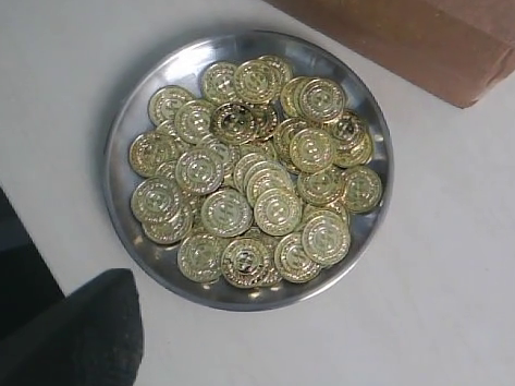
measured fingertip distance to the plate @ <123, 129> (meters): 0.31
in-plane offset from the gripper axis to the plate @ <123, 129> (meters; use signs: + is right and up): (-0.15, -0.05)
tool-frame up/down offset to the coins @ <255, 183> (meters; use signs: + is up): -0.08
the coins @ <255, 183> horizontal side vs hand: left
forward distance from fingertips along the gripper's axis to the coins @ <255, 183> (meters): 0.25
